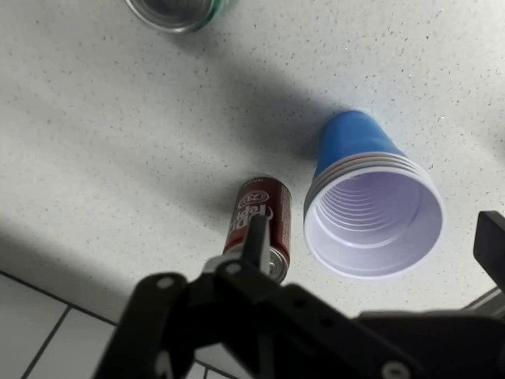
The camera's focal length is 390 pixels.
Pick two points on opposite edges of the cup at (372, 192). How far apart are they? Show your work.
Actual size ≈ 9.0 cm
Opposite edges: (313, 253), (407, 158)
Size in pixels = √((407 - 313)² + (253 - 158)²) = 134 px
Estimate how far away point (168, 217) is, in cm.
42.5
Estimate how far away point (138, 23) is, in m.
0.324
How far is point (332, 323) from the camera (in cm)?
8.5
